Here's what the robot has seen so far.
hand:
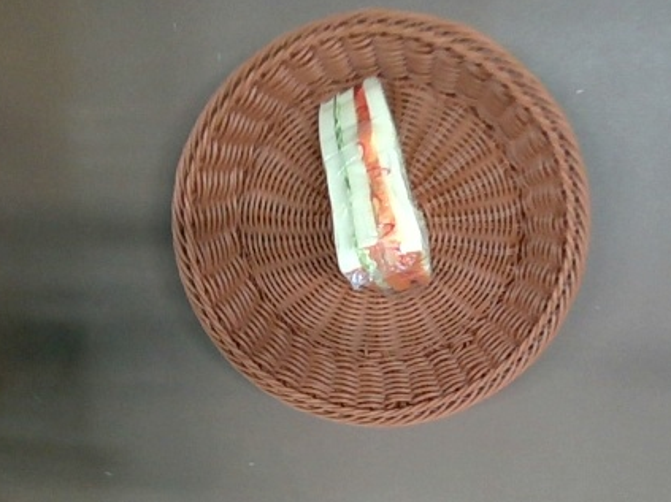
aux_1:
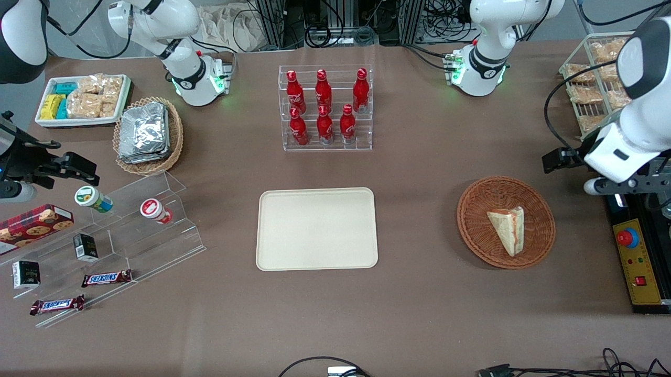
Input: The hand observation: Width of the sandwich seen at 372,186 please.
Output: Around 52 millimetres, I'd say.
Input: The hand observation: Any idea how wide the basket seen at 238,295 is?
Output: 292 millimetres or so.
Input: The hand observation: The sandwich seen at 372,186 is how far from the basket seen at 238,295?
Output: approx 159 millimetres
